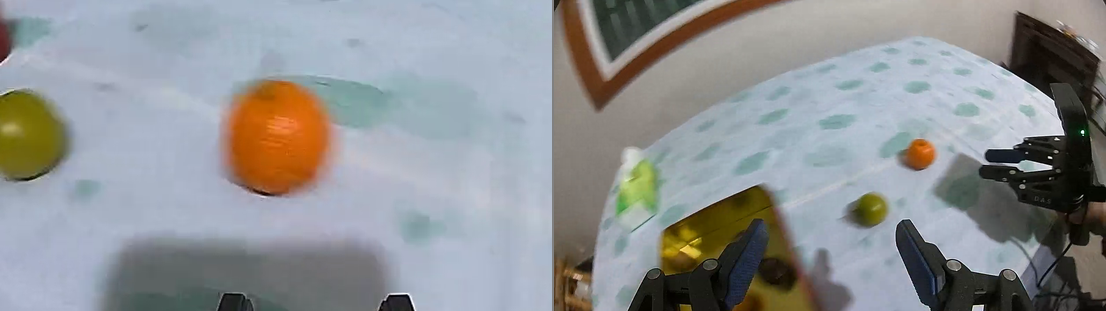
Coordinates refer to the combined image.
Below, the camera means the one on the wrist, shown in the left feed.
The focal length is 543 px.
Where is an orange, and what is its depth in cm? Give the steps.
Position in the image: (278, 136)
Edges: (276, 80), (276, 195)
Apparent size = 195 − 80 = 115 px
True size ≈ 4.0 cm
Distance from the camera = focal length × true size / apparent size = 543 × 4.0 / 115 = 18.9 cm
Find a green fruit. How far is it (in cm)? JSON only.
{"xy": [23, 133], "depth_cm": 18.8}
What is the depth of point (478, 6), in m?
0.301
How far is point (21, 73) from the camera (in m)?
0.267
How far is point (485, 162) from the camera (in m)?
0.206
